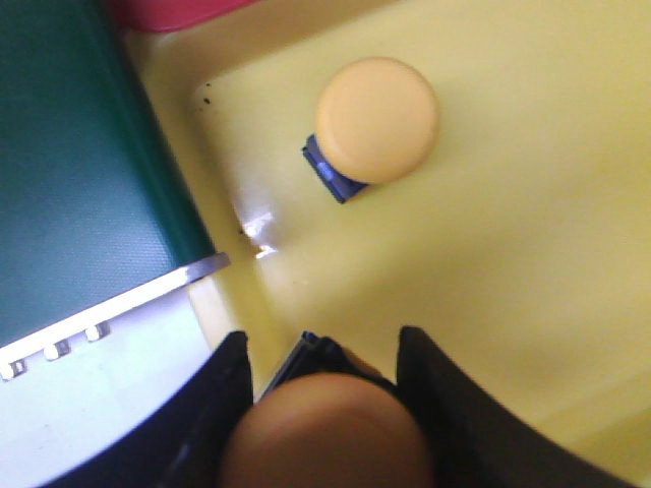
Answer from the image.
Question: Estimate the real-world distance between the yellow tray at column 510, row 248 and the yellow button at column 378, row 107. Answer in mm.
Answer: Best guess: 113 millimetres.

